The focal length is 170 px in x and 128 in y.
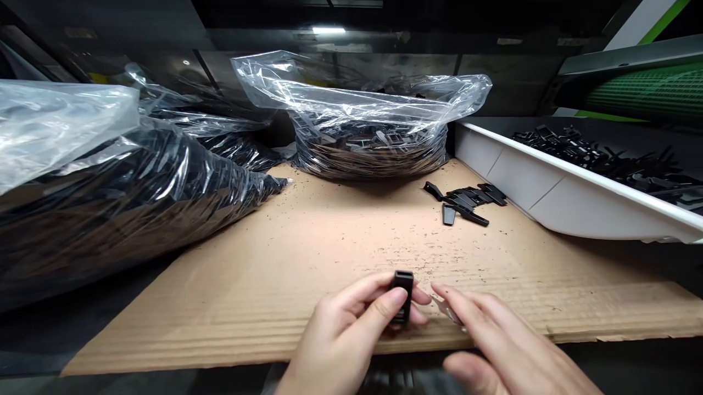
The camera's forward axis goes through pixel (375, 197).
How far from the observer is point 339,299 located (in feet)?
0.39

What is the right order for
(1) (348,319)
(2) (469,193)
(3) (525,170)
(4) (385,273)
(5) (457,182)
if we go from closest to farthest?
(1) (348,319)
(4) (385,273)
(3) (525,170)
(2) (469,193)
(5) (457,182)

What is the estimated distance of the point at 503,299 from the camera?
6.80 inches

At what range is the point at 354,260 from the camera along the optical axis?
0.21 meters

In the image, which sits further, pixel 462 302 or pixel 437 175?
pixel 437 175

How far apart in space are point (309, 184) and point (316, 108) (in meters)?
0.20

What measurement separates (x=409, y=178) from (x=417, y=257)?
22.0cm

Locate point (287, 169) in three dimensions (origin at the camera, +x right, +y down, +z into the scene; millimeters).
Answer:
(-208, -87, 411)

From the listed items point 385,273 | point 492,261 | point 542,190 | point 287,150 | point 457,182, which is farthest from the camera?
point 287,150

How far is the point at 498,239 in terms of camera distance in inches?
9.24

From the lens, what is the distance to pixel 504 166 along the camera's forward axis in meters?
0.31

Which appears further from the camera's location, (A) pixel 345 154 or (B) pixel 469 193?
(B) pixel 469 193

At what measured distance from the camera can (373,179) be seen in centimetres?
36.4

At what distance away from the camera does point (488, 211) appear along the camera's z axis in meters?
0.29

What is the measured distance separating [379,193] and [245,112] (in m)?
0.38

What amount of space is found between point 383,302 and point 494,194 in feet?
0.99

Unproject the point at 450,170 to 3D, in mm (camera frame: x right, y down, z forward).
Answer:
(177, -85, 412)

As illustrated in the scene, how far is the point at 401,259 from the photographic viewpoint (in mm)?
209

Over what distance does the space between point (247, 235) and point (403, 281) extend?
22.6cm

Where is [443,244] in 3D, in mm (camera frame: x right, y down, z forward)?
(89, 82, 228)

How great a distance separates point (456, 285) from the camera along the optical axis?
18.4 cm

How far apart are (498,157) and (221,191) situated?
0.43 meters

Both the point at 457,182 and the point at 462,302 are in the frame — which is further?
the point at 457,182
